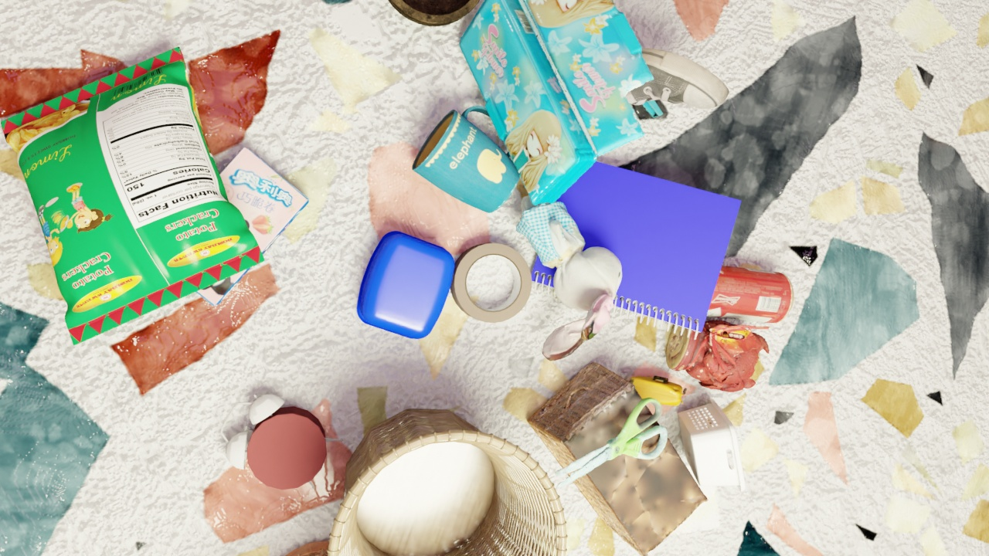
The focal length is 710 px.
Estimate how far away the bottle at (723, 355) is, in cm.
87.9
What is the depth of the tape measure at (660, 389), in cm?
88.2
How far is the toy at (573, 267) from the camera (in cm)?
81.2
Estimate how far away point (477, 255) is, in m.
0.825
